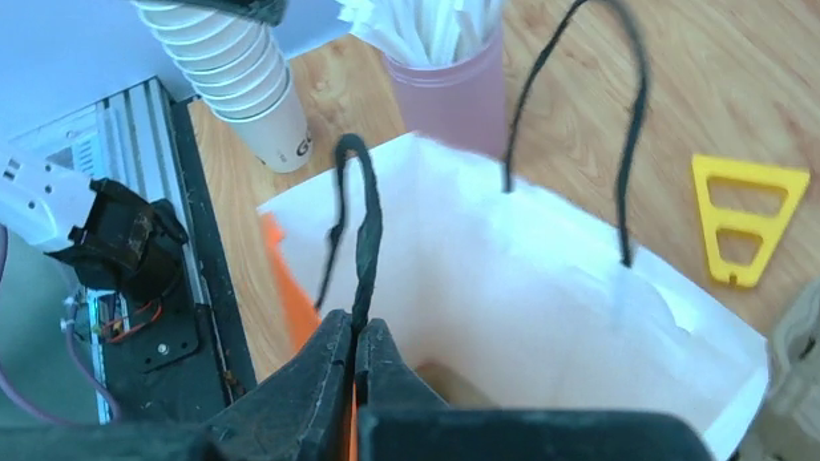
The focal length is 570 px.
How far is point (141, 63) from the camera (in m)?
0.755
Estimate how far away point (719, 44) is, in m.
0.600
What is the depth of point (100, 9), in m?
0.682
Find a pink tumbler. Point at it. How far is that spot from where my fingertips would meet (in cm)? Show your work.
Where the fingertips would meet: at (356, 326), depth: about 14.9 cm
Pink tumbler: at (449, 97), depth: about 49.2 cm
Forward = object depth - fingertip depth = 49.2 - 14.9 = 34.3 cm
Right of the fingertips: about 6.6 cm
Down from the fingertips: about -15.6 cm
Distance = sqrt(forward^2 + right^2 + down^2) = sqrt(34.3^2 + 6.6^2 + (-15.6)^2) = 38.3 cm
